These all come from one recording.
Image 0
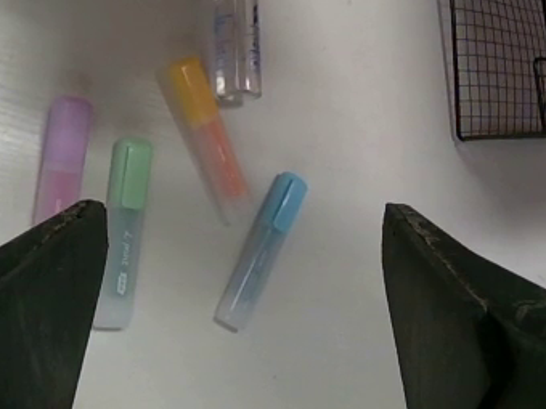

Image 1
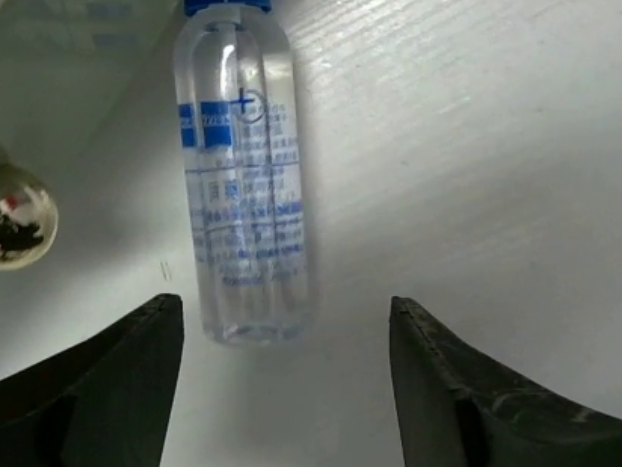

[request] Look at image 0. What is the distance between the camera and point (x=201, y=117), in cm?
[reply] 42.2
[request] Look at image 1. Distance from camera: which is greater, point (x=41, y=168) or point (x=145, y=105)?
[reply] point (x=145, y=105)
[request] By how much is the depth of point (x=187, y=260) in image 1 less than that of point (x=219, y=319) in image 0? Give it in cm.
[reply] 25.2
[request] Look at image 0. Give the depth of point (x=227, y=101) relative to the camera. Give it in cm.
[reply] 44.9
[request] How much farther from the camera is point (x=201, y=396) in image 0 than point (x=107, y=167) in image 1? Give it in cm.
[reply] 24.7
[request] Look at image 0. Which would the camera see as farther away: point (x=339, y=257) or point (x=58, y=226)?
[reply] point (x=339, y=257)
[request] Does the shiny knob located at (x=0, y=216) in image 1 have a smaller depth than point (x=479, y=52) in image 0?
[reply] yep
